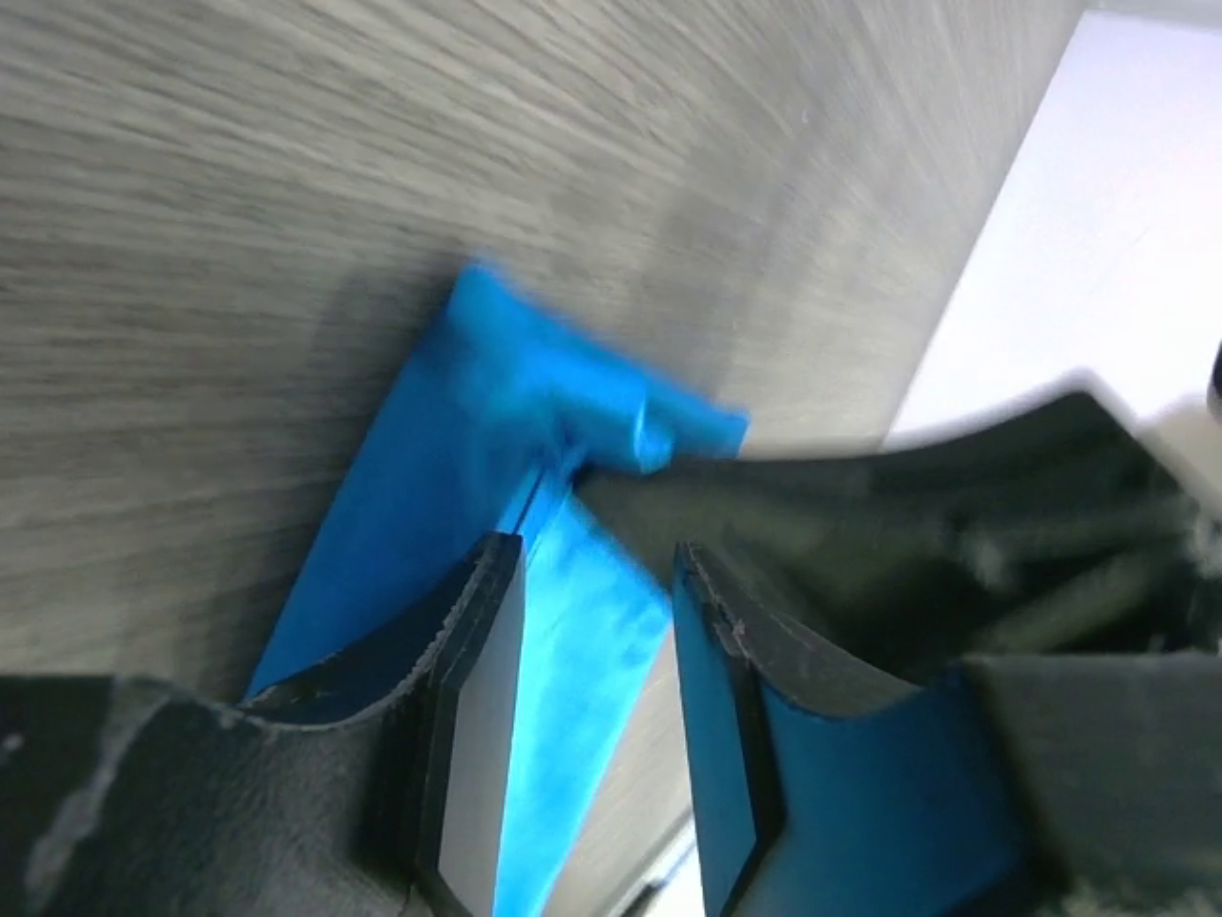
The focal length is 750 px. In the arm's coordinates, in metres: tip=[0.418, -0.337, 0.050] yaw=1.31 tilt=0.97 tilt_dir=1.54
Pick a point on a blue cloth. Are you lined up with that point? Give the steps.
Blue cloth: at (506, 400)
Spot straight below the gripper: (521, 515)
Gap right in the picture ≈ -0.007 m
Gap up in the picture ≈ 0.035 m
Picture right, in the arm's axes = (cos(yaw), sin(yaw)) = (cos(1.31), sin(1.31)) = (0.258, 0.966)
Picture up, in the arm's axes = (-sin(yaw), cos(yaw)) = (-0.966, 0.258)
Move = gap right × picture right + gap up × picture up = -0.007 × (0.258, 0.966) + 0.035 × (-0.966, 0.258) = (-0.036, 0.002) m
Goal = tip + move = (0.418, -0.337) + (-0.036, 0.002) = (0.382, -0.335) m
Length of the move = √((-0.036)² + 0.002²) = 0.036 m
Lined up (within 0.02 m)? 0.036 ≥ 0.02, so no
